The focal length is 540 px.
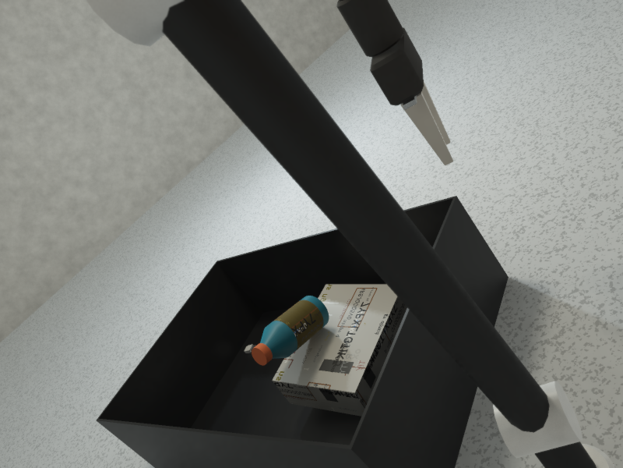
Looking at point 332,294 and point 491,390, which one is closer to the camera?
point 491,390

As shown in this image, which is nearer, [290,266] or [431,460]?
[431,460]

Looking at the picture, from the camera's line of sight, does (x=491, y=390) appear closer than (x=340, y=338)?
Yes

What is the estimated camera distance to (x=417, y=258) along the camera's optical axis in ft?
1.156

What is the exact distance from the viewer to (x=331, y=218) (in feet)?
1.098

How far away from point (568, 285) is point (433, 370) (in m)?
0.251

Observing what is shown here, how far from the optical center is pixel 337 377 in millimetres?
797

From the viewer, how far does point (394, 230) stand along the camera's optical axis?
0.338 metres

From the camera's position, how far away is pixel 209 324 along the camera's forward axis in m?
1.146

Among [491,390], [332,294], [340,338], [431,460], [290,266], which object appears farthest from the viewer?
[290,266]

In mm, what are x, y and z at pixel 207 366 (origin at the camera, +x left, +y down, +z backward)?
(215, 275, -1124)

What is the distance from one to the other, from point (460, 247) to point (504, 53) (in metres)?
1.030

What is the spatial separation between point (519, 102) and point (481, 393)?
81.0 centimetres

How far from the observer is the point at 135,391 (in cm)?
100.8

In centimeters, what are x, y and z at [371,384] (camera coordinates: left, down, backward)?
(-8.7, 22.1, -79.5)

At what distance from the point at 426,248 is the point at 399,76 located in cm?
33.0

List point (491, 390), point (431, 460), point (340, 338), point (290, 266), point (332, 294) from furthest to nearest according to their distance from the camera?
point (290, 266)
point (332, 294)
point (340, 338)
point (431, 460)
point (491, 390)

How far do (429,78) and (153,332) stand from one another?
3.929ft

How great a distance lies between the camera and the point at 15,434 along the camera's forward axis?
1.653 metres

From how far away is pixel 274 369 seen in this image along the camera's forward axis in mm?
1047

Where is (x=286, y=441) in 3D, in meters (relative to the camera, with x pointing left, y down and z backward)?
(0.027, 0.230, -0.604)

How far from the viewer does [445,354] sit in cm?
68.3

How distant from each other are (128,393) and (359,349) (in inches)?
18.14
